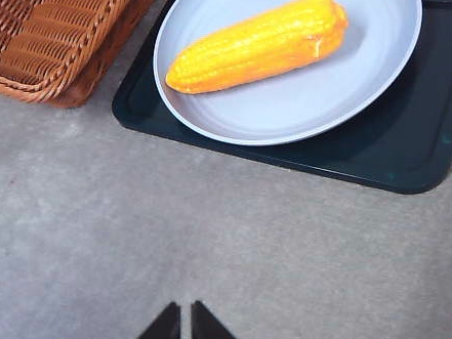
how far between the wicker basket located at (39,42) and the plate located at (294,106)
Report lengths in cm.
30.0
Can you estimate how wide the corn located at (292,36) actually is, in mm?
43
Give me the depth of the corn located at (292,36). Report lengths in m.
0.318
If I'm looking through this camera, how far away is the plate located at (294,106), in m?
0.342
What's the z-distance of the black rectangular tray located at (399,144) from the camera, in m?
0.306
